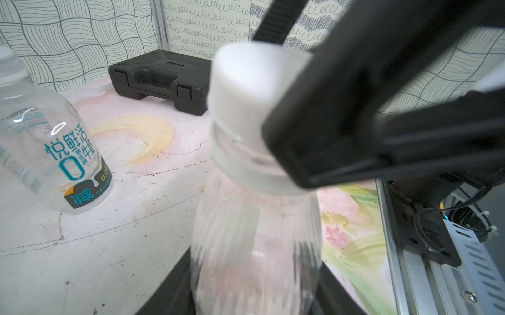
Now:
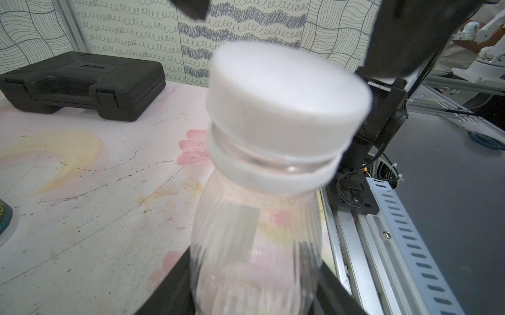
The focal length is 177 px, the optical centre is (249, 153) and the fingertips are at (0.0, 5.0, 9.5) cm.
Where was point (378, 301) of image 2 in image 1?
out of view
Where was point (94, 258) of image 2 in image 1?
[164, 231]
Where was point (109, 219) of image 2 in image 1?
[177, 199]
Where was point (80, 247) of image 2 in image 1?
[154, 218]
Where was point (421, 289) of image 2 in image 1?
out of view
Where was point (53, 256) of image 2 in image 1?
[135, 220]
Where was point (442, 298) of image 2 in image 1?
out of view
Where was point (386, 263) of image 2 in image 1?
out of view
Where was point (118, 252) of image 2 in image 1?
[182, 231]
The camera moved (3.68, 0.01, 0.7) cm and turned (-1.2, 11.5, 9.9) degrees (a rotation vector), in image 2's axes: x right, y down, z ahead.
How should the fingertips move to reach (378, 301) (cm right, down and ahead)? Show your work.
Match in image 1: out of view, so can't triangulate
Estimated depth ≈ 19.2 cm
Right of the camera ≈ 14.0 cm
Down from the camera ≈ 15.1 cm
Offset = (right, down, depth) − fingertips = (14.0, 15.1, 19.2) − (0.0, 5.0, 9.5) = (14.0, 10.1, 9.7) cm
Between the fingers? no
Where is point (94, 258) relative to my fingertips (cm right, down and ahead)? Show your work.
Match in image 1: (164, 231)
Lens distortion: small
Corrected for the turn = (164, 231) rotated by (1.2, -11.5, -9.9) degrees = (133, 254)
Shift in x = 133 − 94 = 39 px
Pixels from centre = 133 − 249 = -116 px
Depth = (focal length × move right − pixels from centre × move ahead) ÷ shift = (177 × 3.68 − (-116) × 0.7) ÷ 39 = (651.36 − (-81.2)) ÷ 39 = 732.56 ÷ 39 = 18.8 cm
Right of the camera ≈ -16.5 cm
Down from the camera ≈ 10.5 cm
Offset = (right, down, depth) − fingertips = (-16.5, 10.5, 18.8) − (0.0, 5.0, 9.5) = (-16.5, 5.5, 9.3) cm
Between the fingers? no
